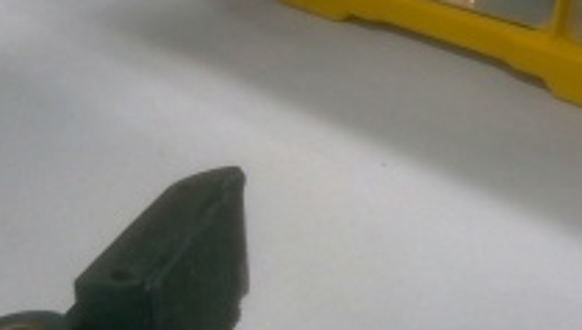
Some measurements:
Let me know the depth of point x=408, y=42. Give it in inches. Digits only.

13.2

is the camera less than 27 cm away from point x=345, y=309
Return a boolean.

True

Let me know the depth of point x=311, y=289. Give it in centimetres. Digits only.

20.1

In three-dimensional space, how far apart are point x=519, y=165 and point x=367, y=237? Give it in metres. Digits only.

0.077

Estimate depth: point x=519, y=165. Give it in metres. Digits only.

0.243

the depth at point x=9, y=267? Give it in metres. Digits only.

0.222

